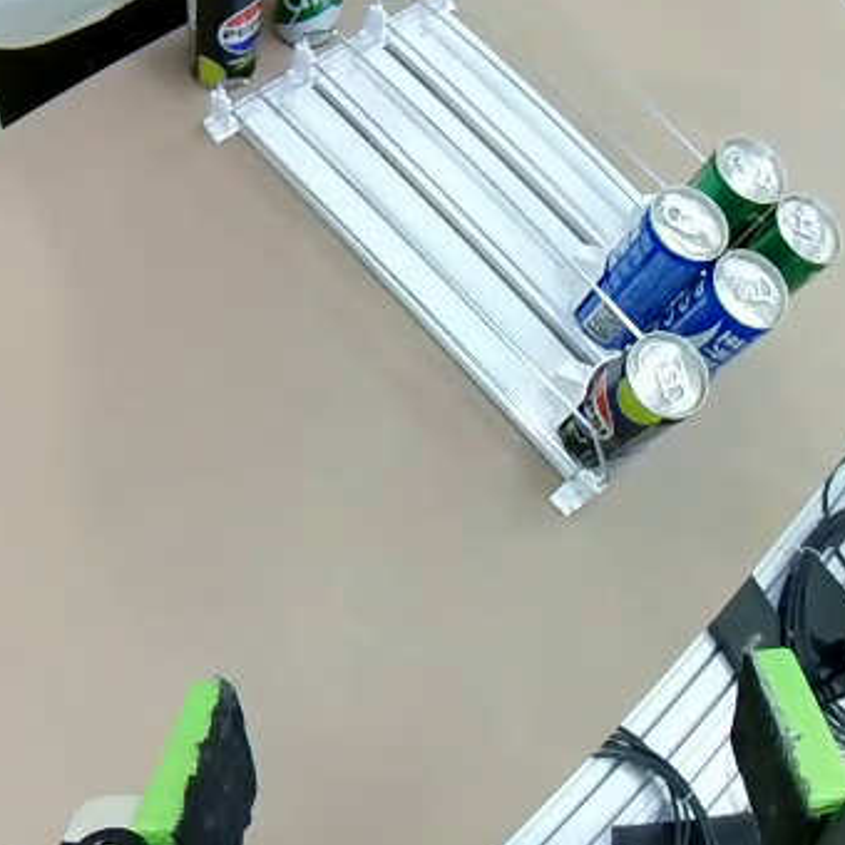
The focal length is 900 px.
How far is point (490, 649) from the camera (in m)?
0.551
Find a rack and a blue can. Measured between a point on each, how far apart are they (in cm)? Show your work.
Rack: at (468, 190), depth ≈ 64.1 cm
Blue can: at (734, 304), depth ≈ 49.5 cm
Offset in the image plane ≈ 17.9 cm
Depth offset = 64.1 - 49.5 = 14.6 cm
Total distance = sqrt(offset in the image plane^2 + depth offset^2) = sqrt(17.9^2 + 14.6^2) = 23.1 cm
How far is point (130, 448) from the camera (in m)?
0.541
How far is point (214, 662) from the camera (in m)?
0.514
